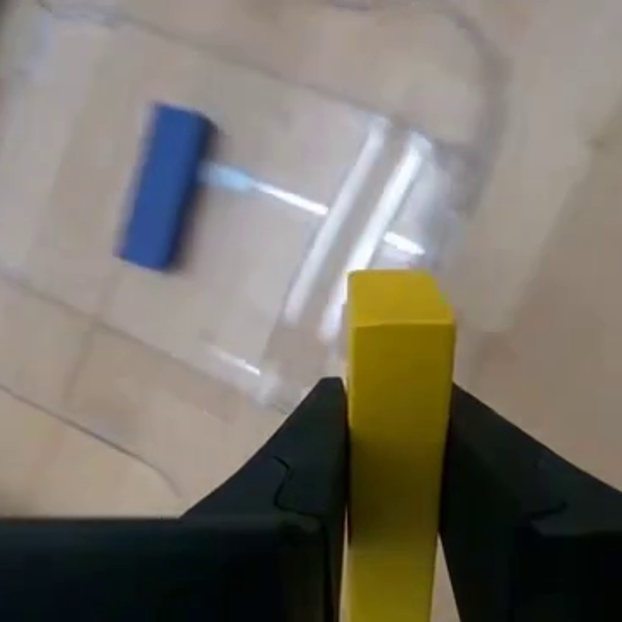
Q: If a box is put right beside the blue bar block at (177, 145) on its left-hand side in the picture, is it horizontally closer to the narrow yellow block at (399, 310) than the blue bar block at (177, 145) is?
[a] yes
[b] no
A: b
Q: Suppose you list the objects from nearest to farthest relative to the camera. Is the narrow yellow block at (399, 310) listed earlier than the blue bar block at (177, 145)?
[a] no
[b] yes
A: b
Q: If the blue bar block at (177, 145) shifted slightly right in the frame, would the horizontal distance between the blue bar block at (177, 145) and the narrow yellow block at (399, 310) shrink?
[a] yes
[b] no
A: a
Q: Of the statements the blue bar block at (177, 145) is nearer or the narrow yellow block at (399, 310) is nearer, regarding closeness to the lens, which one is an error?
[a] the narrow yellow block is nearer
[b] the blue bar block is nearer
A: b
